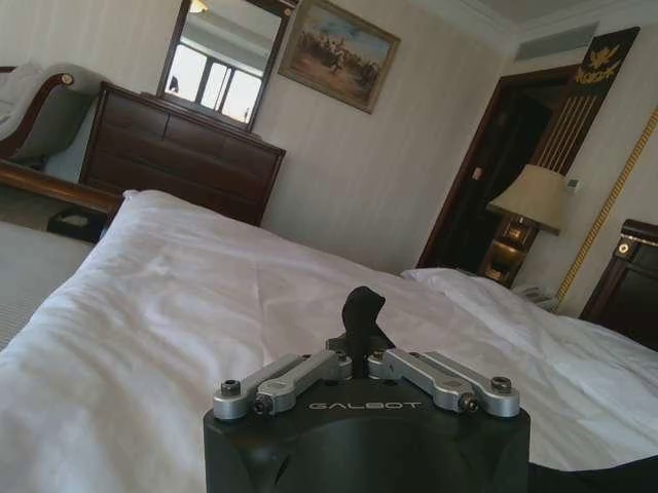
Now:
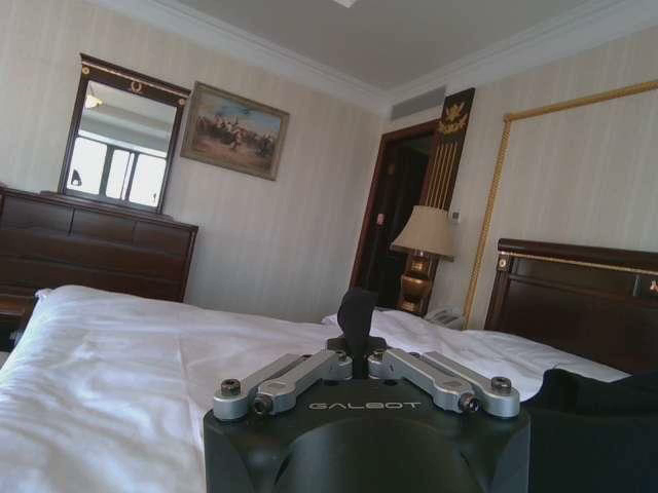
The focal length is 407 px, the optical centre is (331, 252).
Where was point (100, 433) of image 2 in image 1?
[162, 372]
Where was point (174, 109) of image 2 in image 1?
[278, 19]
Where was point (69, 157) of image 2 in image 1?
[169, 62]
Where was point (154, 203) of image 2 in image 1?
[245, 120]
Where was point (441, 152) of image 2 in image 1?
[572, 105]
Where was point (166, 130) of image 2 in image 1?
[266, 48]
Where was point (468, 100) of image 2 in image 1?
[625, 43]
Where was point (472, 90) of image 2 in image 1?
[634, 31]
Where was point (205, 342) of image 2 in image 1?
[283, 278]
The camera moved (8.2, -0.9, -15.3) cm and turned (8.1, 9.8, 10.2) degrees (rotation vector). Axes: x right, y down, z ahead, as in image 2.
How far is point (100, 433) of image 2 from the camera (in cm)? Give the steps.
Same point in image 1: (162, 372)
Lens distortion: small
Corrected for the turn = (162, 372) rotated by (-8.1, -9.8, -10.2) degrees = (94, 492)
Shift in y = 492 - 433 = 59 px
Pixels from centre = 492 - 252 = 240 px
Depth = (focal length * move down - pixels from centre * move ahead) / shift = (407 * (-0.9) - 240 * (-15.3)) / 59 = (-366.3 - (-3672)) / 59 = 3305.7 / 59 = 56.0 cm
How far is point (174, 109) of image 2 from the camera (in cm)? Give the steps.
Same point in image 1: (278, 19)
Lens distortion: small
Corrected for the turn = (278, 19) rotated by (-8.1, -9.8, -10.2) degrees = (176, 100)
Shift in y = 100 - 109 = -9 px, too small to triangulate
Depth ≈ 310.3 cm
